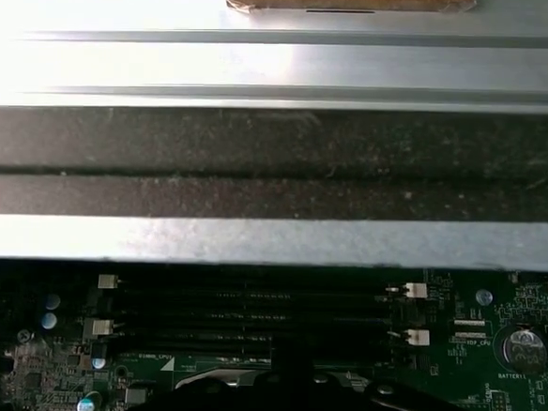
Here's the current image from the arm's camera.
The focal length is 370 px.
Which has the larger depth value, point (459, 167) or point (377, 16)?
point (377, 16)

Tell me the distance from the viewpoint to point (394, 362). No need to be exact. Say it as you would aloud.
seven inches

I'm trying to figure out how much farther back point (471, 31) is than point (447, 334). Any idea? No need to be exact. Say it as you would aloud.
two inches

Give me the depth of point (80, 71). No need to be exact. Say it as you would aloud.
nine inches

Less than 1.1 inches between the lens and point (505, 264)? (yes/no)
no

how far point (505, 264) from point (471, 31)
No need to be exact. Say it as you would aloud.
ten inches

